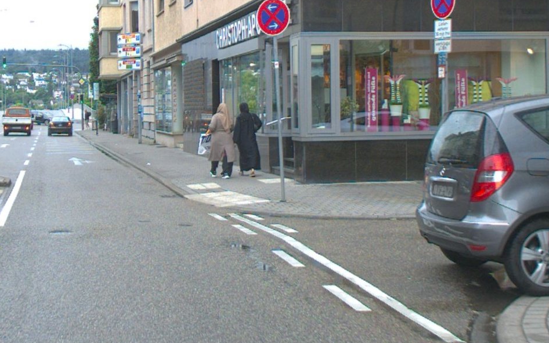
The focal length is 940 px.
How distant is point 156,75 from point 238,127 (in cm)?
2197

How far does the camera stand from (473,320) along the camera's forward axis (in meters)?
7.16

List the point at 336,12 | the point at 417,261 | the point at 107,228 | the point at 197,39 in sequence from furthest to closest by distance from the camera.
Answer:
the point at 197,39
the point at 336,12
the point at 107,228
the point at 417,261

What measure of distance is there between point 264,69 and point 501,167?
13.1m

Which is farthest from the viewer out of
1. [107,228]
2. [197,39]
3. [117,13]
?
[117,13]

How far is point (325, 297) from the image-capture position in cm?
777

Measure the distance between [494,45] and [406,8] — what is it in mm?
2557

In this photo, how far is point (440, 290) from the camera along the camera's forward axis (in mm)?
8164

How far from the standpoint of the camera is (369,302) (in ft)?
25.0

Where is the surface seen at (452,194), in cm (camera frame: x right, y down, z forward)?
(157, 19, 855)

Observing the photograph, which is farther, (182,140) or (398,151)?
(182,140)

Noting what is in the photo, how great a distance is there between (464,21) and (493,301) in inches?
473

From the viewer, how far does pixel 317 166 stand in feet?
59.8

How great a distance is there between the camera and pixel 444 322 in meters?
6.98

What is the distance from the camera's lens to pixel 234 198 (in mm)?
16059

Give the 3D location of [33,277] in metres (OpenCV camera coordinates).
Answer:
(-2.18, 0.92, 8.42)

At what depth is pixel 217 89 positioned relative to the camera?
27.7 meters

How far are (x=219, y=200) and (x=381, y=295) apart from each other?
27.1 feet

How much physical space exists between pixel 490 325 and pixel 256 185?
1087 cm

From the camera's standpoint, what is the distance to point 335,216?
552 inches

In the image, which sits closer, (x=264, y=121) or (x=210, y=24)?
(x=264, y=121)

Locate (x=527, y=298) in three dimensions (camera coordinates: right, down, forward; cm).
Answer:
(198, 95, 772)

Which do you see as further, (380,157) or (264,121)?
(264,121)
